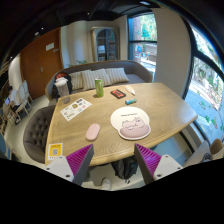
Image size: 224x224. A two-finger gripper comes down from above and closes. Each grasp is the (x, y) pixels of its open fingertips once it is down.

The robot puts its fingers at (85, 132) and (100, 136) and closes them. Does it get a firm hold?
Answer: Yes

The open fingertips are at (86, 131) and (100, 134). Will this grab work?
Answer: Yes

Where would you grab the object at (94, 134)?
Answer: [[86, 131], [100, 134]]

